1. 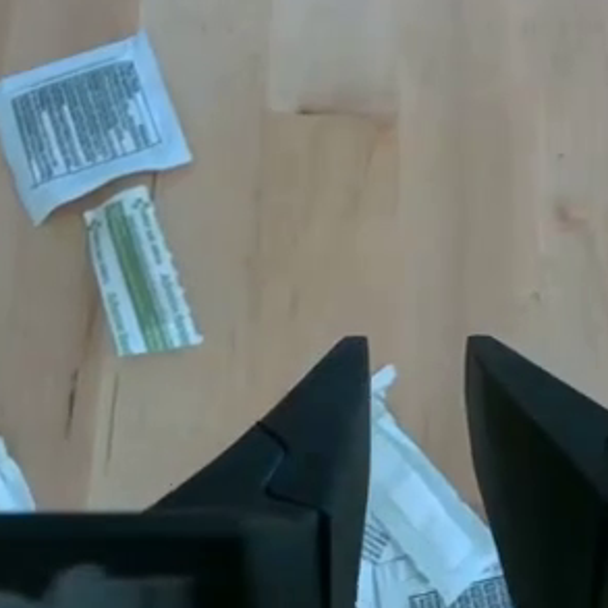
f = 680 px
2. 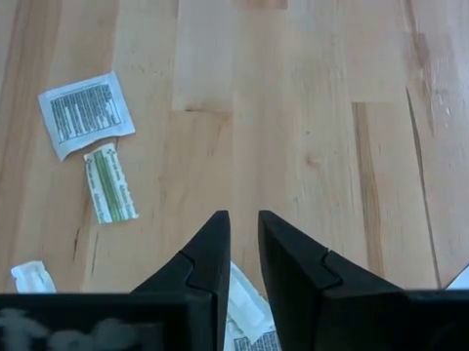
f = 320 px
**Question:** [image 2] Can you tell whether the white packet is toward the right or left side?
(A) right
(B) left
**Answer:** (B)

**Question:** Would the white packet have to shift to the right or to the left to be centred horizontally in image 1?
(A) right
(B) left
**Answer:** (B)

